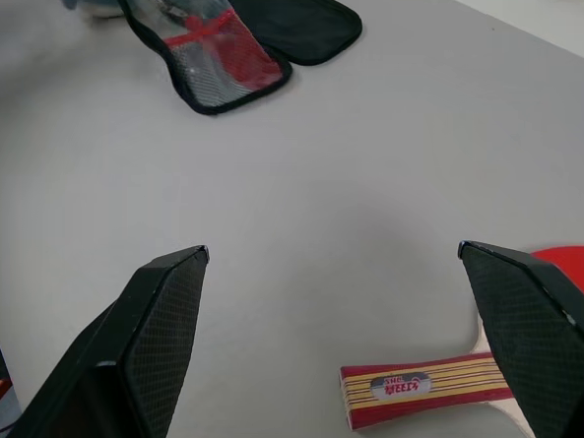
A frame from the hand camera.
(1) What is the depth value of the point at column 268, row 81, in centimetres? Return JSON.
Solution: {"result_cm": 36.0}
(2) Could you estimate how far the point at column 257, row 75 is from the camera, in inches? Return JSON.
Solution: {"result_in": 14.3}
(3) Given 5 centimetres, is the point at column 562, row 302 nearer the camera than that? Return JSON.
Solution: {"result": false}
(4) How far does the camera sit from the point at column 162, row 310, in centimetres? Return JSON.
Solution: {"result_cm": 7.1}
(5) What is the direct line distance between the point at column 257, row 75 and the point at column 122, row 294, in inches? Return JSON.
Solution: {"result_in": 12.9}
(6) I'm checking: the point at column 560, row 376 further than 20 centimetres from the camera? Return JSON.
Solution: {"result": false}
